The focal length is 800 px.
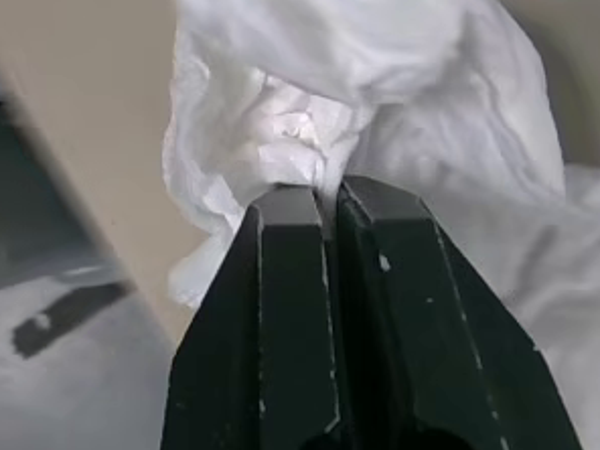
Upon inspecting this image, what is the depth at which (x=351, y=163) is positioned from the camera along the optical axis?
102mm

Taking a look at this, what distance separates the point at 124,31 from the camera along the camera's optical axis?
119mm

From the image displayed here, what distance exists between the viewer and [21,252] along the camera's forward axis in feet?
1.176

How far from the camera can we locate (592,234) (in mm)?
101

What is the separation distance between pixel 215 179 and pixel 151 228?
2.3cm

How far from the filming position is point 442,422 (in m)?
0.065

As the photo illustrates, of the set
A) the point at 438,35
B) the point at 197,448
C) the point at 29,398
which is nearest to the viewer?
the point at 197,448

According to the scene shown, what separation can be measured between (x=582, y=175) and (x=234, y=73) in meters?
0.046

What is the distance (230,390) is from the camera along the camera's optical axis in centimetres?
6.6

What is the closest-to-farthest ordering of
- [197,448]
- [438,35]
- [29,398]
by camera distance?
1. [197,448]
2. [438,35]
3. [29,398]

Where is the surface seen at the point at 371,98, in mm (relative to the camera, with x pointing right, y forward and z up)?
(9, 99, 16)

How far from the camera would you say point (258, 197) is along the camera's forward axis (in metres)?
0.093

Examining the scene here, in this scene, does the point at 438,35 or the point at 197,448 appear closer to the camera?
the point at 197,448

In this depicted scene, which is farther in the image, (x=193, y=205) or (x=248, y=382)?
(x=193, y=205)

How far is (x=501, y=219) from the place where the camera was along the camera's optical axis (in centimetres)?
10.3

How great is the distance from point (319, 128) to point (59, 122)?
0.143 ft

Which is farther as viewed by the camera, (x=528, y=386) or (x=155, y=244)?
(x=155, y=244)

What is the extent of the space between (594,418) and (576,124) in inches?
1.53

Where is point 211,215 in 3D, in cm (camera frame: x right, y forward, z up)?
(-1.2, 10.4, 0.1)

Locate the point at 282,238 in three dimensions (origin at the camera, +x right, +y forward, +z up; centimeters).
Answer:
(-0.2, 8.1, -0.1)

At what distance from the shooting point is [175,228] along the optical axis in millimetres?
114

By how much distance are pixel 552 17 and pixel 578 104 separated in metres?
0.013
